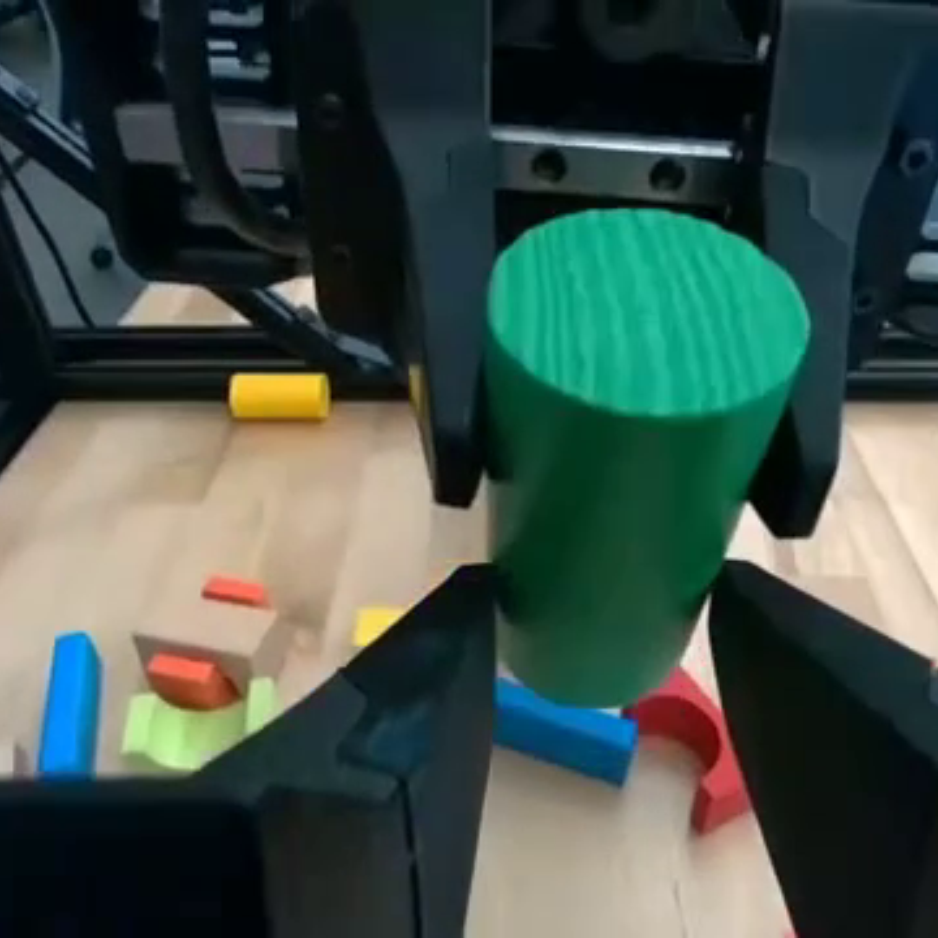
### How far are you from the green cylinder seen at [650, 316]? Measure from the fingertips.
4.6 cm

